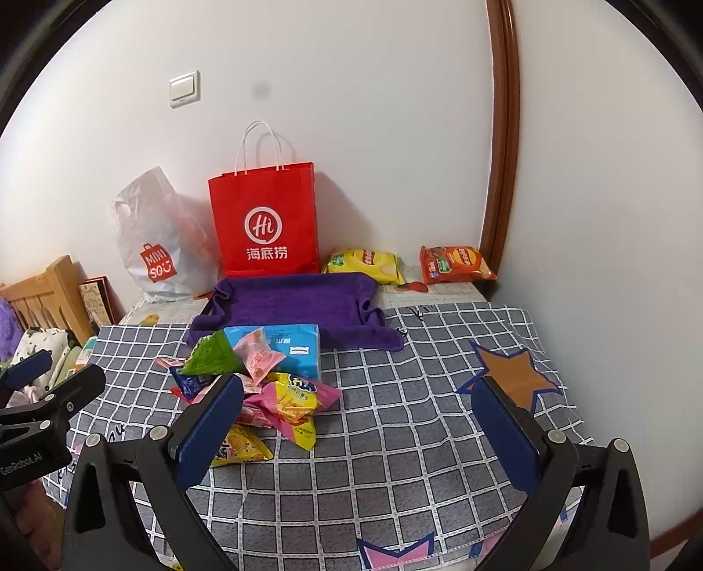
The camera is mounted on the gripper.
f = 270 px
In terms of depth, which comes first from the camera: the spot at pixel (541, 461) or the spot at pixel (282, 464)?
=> the spot at pixel (541, 461)
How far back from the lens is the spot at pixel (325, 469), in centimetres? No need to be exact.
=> 26 centimetres
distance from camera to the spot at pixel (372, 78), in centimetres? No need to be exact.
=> 47 centimetres
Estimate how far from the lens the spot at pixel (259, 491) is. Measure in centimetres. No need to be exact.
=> 23 centimetres
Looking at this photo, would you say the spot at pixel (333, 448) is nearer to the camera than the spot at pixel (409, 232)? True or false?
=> true
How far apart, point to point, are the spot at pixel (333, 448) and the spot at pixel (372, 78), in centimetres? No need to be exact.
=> 71 centimetres
